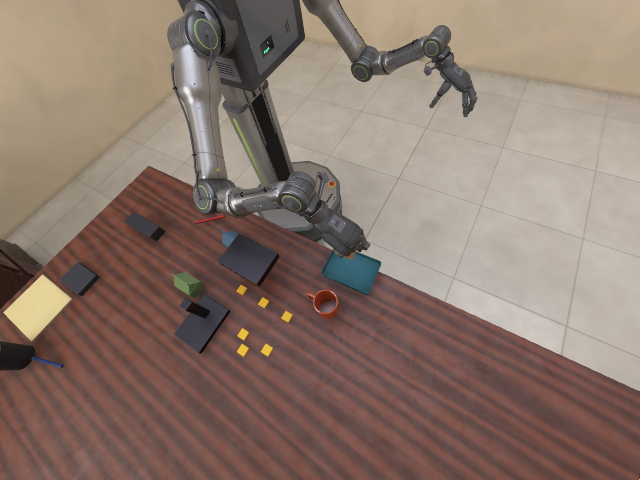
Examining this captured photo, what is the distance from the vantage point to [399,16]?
8.159 feet

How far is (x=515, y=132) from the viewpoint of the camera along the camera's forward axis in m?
2.118

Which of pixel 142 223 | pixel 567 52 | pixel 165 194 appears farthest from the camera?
pixel 567 52

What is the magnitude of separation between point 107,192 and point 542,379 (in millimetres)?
3105

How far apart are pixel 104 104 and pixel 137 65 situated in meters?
0.504

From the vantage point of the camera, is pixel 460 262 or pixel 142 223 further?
pixel 460 262

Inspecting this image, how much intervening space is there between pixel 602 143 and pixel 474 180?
99.0cm

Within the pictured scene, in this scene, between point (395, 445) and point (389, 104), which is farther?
point (389, 104)

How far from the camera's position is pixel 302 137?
2396 millimetres

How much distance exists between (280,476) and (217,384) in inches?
12.04

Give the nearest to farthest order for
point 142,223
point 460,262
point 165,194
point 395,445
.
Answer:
point 395,445 → point 142,223 → point 165,194 → point 460,262

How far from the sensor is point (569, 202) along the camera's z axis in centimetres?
178.2

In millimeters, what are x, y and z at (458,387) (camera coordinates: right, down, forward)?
(391, 417, 753)

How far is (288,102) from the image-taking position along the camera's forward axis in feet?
8.712

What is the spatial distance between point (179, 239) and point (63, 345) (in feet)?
1.742

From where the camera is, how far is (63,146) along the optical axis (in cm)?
235.4

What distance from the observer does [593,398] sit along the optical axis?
0.705 metres

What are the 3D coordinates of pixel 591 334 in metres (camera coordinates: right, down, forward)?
(1.440, 0.501, 1.415)

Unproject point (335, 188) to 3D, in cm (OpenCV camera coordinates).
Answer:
(10.2, -33.9, 175.5)

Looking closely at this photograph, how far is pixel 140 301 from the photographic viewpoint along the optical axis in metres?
1.003

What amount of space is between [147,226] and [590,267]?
2369 mm

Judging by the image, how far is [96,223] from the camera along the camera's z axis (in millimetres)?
1214

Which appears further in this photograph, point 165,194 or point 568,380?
point 165,194
